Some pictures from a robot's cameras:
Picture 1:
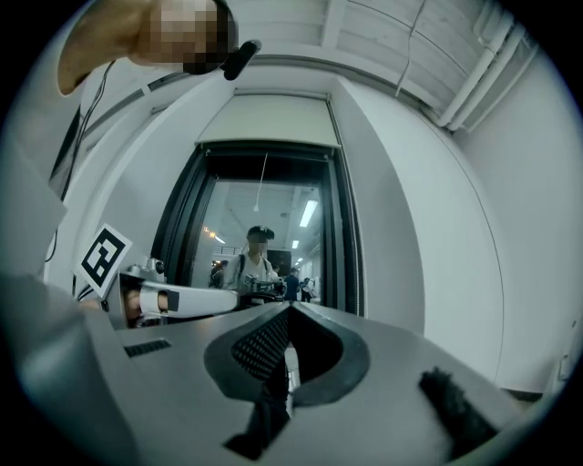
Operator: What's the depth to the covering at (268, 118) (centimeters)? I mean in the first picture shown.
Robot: 63.5 cm
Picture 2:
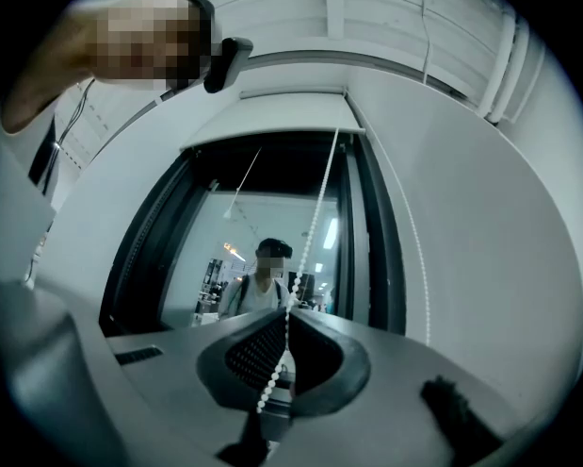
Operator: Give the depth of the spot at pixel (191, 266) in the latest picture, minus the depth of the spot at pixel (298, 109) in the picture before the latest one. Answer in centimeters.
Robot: -19.3 cm
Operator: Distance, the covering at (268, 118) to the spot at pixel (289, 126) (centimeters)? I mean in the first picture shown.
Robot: 14.5 cm
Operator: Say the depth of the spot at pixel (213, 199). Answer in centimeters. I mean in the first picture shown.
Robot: 71.0 cm
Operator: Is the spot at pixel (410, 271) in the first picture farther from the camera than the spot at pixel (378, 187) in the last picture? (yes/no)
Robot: No
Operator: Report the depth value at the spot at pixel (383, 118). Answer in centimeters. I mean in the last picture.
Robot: 28.3 cm
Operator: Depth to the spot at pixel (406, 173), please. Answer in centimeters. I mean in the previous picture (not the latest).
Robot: 29.0 cm
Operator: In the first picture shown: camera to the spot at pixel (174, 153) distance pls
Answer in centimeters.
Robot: 41.9 cm
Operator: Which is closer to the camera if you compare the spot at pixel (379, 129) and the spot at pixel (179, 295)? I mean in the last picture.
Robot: The spot at pixel (379, 129)
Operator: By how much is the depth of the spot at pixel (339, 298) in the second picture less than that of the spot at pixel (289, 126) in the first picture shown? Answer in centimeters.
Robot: 32.4 cm
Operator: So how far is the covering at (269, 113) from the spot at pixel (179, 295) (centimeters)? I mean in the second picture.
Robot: 88.2 cm
